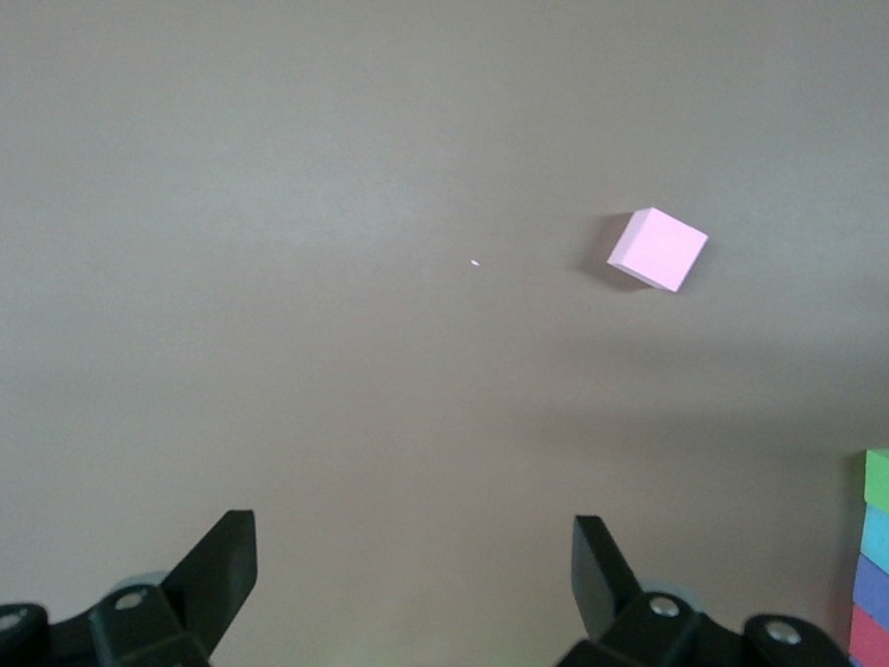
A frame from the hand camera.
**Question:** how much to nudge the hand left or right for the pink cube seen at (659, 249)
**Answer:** right: 20.8 centimeters

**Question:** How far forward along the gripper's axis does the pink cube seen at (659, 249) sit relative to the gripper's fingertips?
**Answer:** 35.4 centimeters

